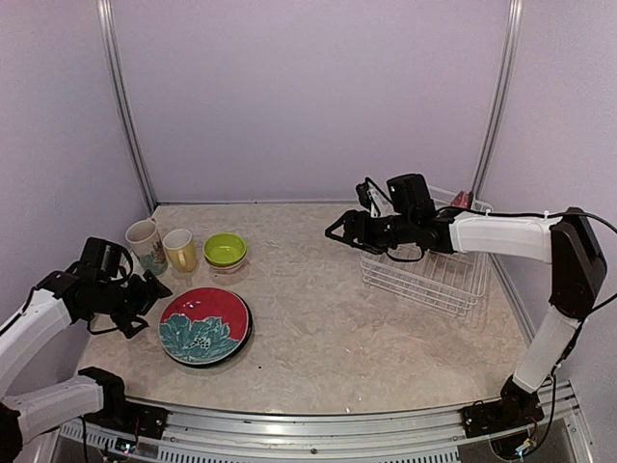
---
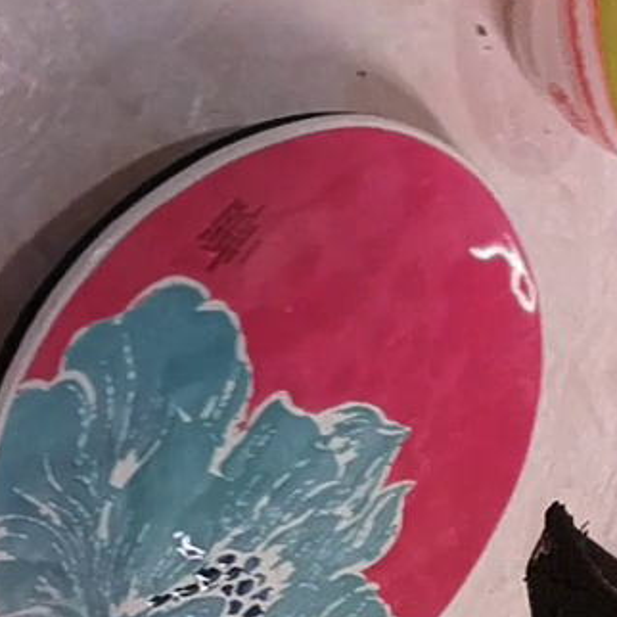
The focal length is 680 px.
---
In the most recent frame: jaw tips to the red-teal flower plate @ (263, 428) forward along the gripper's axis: 87 mm.
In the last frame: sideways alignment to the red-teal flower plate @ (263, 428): Right 7 mm.
